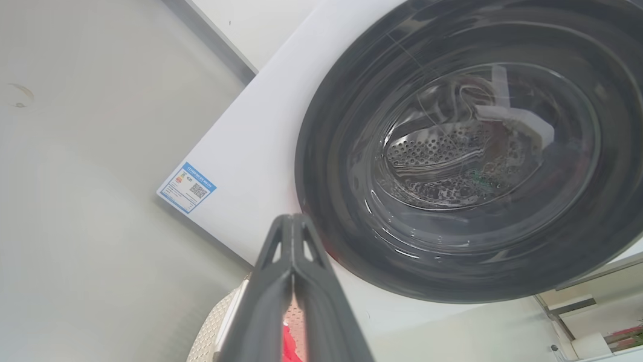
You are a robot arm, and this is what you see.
Prompt: Camera distance of pixel (x=356, y=66) in inches? Round it. Digits only.
Response: 14

Prompt: Less than 5.5 inches from the camera: is that where pixel (x=358, y=43) is? Return a boolean.
Response: False

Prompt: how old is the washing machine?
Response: can't tell from the photo

Prompt: What depth does the camera see pixel (x=26, y=52) at in inches? Round it. Digits only.
Response: 21

Prompt: Which lies at the greater depth: pixel (x=77, y=158) or the spot at (x=201, y=357)?
Response: pixel (x=77, y=158)

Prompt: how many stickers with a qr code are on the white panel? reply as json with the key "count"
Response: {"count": 1}

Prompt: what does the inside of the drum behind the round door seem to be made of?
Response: it looks like metal with lots of small holes in it.

